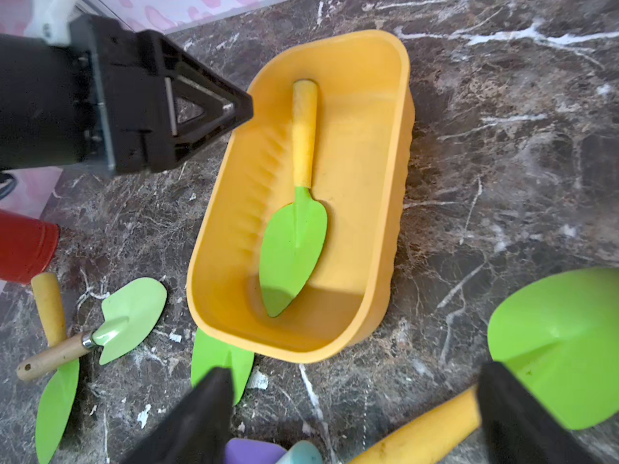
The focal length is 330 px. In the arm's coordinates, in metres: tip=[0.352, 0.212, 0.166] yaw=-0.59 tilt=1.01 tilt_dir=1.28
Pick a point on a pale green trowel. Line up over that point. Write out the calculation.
Pale green trowel: at (128, 315)
Spot straight below the gripper: (448, 384)
Offset right in the picture ~ -0.340 m
Offset up in the picture ~ 0.061 m
Picture right, in the arm's axes = (cos(yaw), sin(yaw)) = (cos(-0.59), sin(-0.59)) = (0.831, -0.556)
Picture up, in the arm's axes = (-sin(yaw), cos(yaw)) = (0.556, 0.831)
Move = offset right * picture right + offset up * picture up = -0.340 * (0.831, -0.556) + 0.061 * (0.556, 0.831) = (-0.249, 0.240) m
New position = tip + move = (0.352, 0.212) + (-0.249, 0.240) = (0.103, 0.452) m
Distance to move = sqrt((-0.249)**2 + 0.240**2) = 0.346 m
Already lined up (within 0.02 m)? 0.346 >= 0.02, so no
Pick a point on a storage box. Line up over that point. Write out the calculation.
Storage box: at (356, 143)
Spot straight below the gripper: (448, 384)
Offset right in the picture ~ -0.059 m
Offset up in the picture ~ 0.193 m
Picture right, in the arm's axes = (cos(yaw), sin(yaw)) = (cos(-0.59), sin(-0.59)) = (0.831, -0.556)
Picture up, in the arm's axes = (-sin(yaw), cos(yaw)) = (0.556, 0.831)
Move = offset right * picture right + offset up * picture up = -0.059 * (0.831, -0.556) + 0.193 * (0.556, 0.831) = (0.058, 0.193) m
New position = tip + move = (0.352, 0.212) + (0.058, 0.193) = (0.410, 0.405) m
Distance to move = sqrt(0.058**2 + 0.193**2) = 0.202 m
Already lined up (within 0.02 m)? 0.202 >= 0.02, so no
